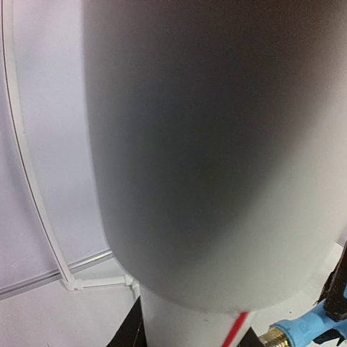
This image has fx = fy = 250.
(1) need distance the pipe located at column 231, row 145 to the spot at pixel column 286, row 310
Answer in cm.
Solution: 69.4 cm
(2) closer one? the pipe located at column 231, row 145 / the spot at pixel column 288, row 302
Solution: the pipe located at column 231, row 145
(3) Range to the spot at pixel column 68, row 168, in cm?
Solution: 55.5 cm
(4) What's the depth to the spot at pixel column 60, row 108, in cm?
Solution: 48.1 cm
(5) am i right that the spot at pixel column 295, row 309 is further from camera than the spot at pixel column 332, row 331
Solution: yep
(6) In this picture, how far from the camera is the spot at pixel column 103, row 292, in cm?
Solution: 59.5 cm
